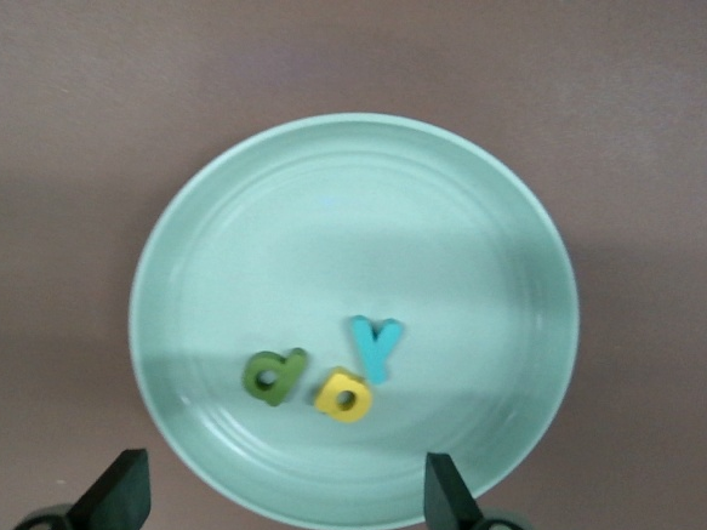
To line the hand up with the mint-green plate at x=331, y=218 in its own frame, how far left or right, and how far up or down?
right: 0.6 inches, then up: 3.4 inches
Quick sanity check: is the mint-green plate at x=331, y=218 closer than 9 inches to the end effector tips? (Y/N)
Y
